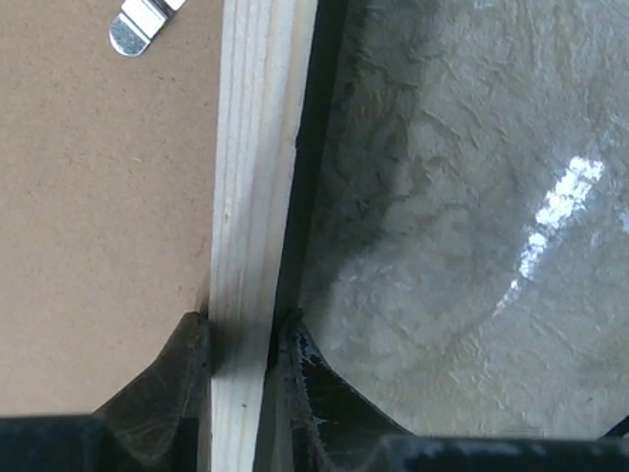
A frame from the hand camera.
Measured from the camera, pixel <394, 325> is 7 in away.
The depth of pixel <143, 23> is 5 in.
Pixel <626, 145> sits 5 in from the camera.
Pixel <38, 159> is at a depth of 6 in.
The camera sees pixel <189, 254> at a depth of 7 in.
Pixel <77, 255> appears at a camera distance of 7 in.
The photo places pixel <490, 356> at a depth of 6 in.
